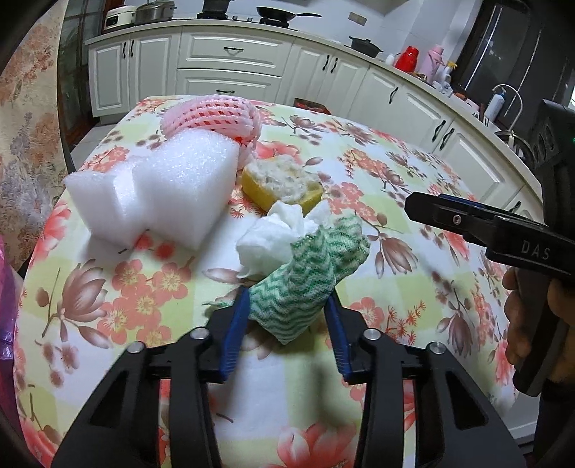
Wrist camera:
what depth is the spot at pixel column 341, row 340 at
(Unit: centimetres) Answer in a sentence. The spot at pixel column 341, row 340 appears at a camera distance of 7.8 centimetres.
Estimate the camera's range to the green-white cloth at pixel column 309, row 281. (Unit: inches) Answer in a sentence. In this image, the depth of the green-white cloth at pixel column 309, row 281 is roughly 4.0 inches.
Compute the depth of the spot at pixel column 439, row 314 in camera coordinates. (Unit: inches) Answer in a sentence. The spot at pixel column 439, row 314 lies at roughly 7.0 inches from the camera.
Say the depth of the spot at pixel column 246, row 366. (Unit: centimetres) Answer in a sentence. The estimated depth of the spot at pixel column 246, row 366 from the camera is 11.8 centimetres.
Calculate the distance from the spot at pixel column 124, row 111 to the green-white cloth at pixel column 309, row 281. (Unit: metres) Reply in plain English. Straight-line distance, the spot at pixel column 124, row 111 to the green-white cloth at pixel column 309, row 281: 1.880 metres.
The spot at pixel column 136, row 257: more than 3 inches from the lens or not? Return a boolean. True
